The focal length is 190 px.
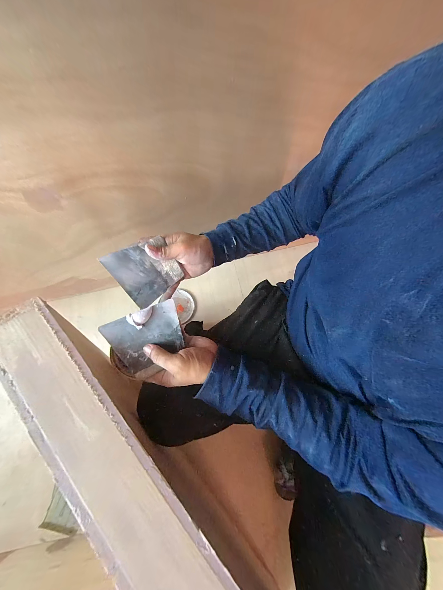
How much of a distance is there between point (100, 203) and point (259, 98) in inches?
15.96

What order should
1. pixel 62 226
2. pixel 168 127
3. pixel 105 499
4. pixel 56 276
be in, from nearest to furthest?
pixel 105 499, pixel 168 127, pixel 62 226, pixel 56 276

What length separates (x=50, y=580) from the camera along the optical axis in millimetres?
497

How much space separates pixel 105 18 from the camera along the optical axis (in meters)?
0.247

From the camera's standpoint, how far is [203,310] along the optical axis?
881 millimetres

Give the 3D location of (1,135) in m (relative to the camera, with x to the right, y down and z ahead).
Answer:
(-0.352, -0.257, 0.312)

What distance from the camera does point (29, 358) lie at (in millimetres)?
245

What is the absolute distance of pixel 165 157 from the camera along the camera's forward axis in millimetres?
412

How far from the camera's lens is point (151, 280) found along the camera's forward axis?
1.129ft

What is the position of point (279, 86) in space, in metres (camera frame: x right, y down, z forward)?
(0.107, -0.387, 0.360)

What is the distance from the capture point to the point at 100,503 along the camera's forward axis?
0.204m

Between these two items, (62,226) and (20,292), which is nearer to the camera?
(62,226)

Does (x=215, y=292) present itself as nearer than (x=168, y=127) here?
No

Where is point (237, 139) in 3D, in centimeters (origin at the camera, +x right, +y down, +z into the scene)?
(3.6, -33.8, 42.2)

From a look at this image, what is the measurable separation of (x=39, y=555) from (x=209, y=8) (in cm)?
124.8

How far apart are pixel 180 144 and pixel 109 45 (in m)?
0.153

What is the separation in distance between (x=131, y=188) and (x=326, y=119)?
461 mm

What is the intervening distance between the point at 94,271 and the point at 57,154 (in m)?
0.404

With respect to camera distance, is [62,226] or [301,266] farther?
[62,226]

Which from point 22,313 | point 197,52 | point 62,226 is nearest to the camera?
point 22,313

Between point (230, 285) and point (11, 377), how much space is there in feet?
2.437

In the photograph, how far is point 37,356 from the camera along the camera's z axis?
0.817ft

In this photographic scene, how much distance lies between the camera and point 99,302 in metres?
0.830
